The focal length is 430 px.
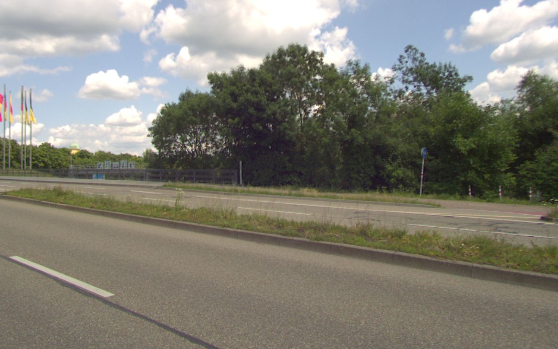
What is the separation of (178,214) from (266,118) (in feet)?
61.8

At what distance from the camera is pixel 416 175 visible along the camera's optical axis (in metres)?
27.2

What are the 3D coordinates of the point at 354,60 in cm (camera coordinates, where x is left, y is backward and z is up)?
(-452, -2661, 674)

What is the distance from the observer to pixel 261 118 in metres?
30.5

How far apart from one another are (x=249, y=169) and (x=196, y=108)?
6124 mm

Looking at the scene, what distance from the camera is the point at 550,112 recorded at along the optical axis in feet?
95.8

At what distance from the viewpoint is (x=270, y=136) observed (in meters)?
29.0

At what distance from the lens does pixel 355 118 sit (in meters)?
27.5

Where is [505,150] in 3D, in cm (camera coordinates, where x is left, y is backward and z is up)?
(-1277, -2606, 135)

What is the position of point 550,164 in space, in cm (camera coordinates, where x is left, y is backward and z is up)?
(-1547, -2658, 61)

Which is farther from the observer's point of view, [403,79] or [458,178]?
[403,79]

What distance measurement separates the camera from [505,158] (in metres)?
26.1

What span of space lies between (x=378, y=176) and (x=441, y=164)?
4.21 meters

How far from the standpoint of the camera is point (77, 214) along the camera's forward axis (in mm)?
11362

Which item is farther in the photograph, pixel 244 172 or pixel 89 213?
pixel 244 172

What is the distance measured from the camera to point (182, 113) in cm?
3139

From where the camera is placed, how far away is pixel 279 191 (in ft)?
80.5

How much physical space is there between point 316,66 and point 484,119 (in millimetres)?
10969

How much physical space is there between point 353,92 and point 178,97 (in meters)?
15.4

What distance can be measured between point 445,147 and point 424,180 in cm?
238

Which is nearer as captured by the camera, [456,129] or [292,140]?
[456,129]

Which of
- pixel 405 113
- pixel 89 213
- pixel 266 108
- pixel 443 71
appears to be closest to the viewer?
pixel 89 213

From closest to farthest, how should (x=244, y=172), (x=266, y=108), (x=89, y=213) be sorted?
(x=89, y=213) → (x=266, y=108) → (x=244, y=172)
